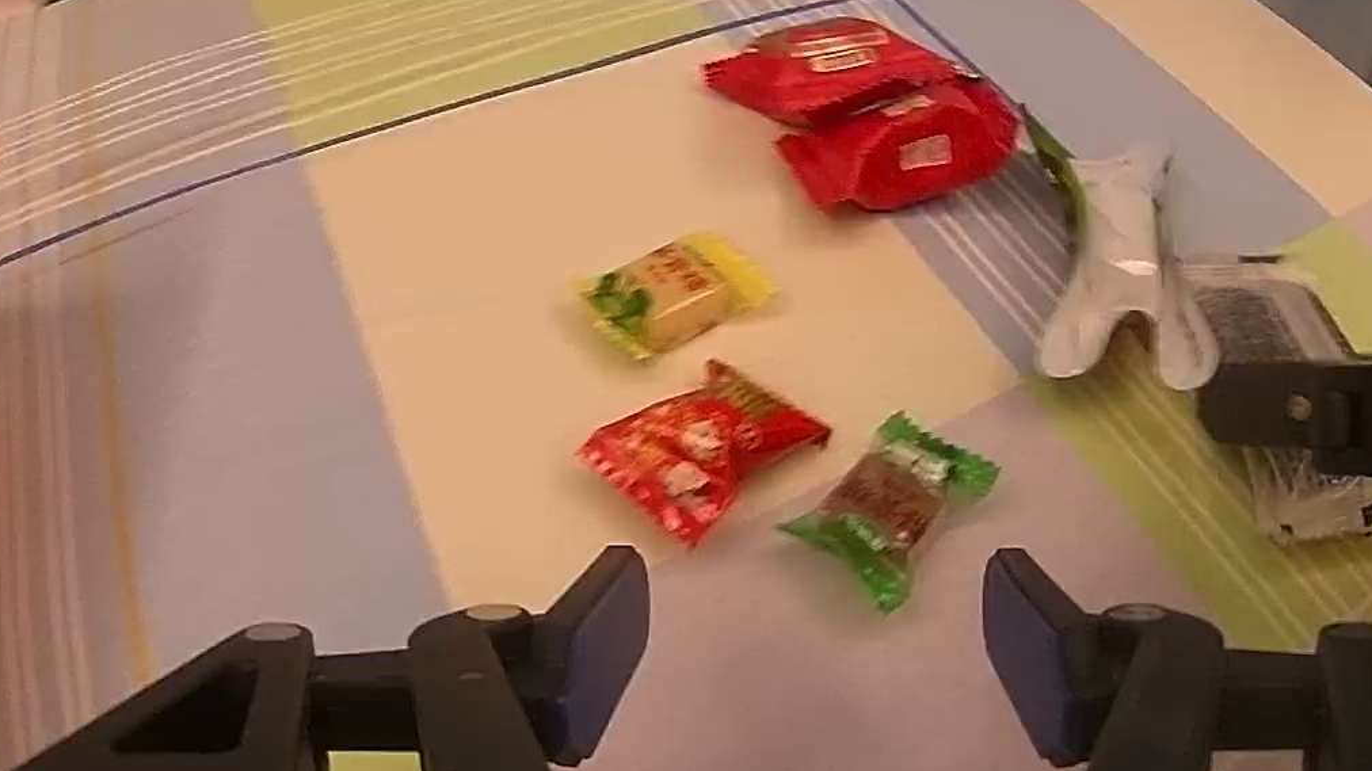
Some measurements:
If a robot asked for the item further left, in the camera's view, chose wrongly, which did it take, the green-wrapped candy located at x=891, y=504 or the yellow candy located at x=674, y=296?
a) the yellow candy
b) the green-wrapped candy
b
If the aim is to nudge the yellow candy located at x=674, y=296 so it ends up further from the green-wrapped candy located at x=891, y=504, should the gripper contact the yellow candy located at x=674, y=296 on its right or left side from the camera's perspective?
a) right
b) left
a
